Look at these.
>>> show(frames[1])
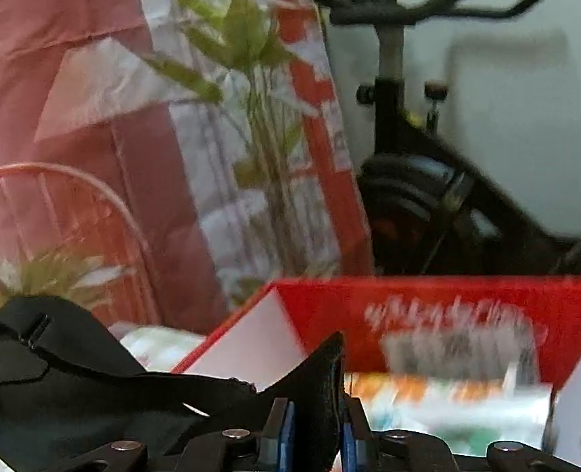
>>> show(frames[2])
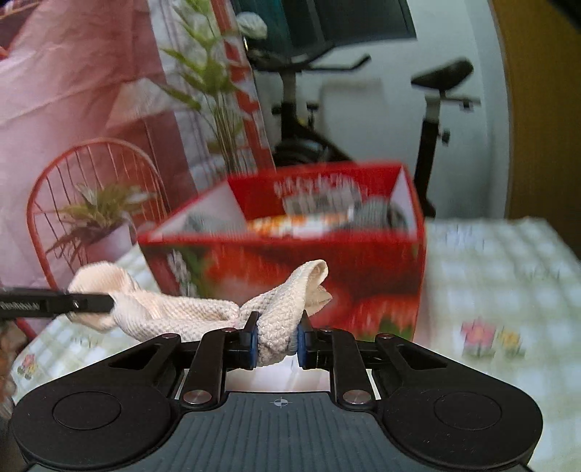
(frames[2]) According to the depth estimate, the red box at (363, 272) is 20.8 centimetres from the camera.
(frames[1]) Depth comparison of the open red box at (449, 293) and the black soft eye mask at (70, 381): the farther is the open red box.
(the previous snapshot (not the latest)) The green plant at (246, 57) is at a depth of 87.5 centimetres.
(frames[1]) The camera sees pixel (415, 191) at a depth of 109.9 centimetres.
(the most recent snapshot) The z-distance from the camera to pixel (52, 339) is 36.4 centimetres.
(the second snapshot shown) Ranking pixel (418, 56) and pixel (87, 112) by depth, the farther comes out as pixel (418, 56).
